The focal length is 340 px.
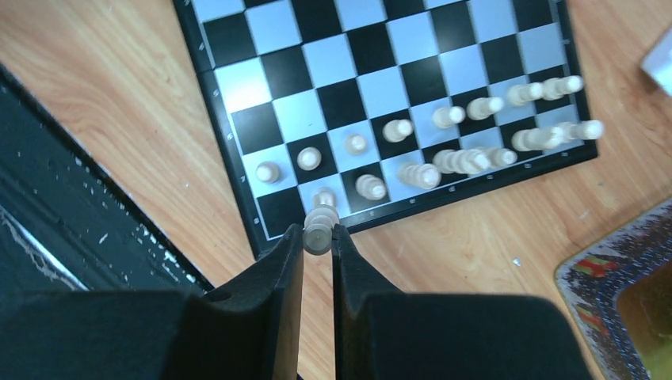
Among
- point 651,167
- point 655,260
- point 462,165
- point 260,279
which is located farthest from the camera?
point 651,167

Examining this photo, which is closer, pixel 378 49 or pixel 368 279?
pixel 368 279

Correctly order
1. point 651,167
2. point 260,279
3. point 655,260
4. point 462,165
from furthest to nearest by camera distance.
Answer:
1. point 651,167
2. point 655,260
3. point 462,165
4. point 260,279

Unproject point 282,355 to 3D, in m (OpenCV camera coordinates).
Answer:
(-0.011, 0.038, 0.077)

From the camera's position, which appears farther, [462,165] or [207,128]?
[207,128]

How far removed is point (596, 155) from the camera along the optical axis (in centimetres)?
26.7

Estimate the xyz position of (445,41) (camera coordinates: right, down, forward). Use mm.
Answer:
(83, -107, 248)

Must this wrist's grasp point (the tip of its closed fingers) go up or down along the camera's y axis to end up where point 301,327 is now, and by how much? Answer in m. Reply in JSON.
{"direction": "down", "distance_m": 0.093}

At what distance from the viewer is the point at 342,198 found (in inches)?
9.91

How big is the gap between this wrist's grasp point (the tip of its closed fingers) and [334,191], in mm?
103

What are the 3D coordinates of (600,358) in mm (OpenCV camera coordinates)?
(229, 146, 289)

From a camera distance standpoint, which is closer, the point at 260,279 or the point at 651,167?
the point at 260,279

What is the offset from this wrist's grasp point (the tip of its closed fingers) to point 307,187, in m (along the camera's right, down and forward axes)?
(-0.013, -0.020, 0.100)

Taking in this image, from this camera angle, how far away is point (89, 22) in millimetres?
242

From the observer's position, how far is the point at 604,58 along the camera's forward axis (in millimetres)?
276

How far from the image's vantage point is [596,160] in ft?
0.931

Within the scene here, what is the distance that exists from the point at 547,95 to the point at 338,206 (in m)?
0.177

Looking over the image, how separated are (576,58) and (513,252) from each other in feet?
0.523

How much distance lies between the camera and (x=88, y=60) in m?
0.244

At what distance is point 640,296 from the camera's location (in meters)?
0.292

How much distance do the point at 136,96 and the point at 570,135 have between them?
32.1 centimetres

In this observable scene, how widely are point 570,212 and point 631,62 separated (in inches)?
5.20

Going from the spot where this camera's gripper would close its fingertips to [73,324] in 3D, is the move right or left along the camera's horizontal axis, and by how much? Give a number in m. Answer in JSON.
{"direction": "left", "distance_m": 0.018}

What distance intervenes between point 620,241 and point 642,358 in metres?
0.116

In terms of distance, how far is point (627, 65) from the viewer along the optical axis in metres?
0.278

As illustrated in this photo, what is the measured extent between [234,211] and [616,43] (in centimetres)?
33.7

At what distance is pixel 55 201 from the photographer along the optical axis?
0.251m
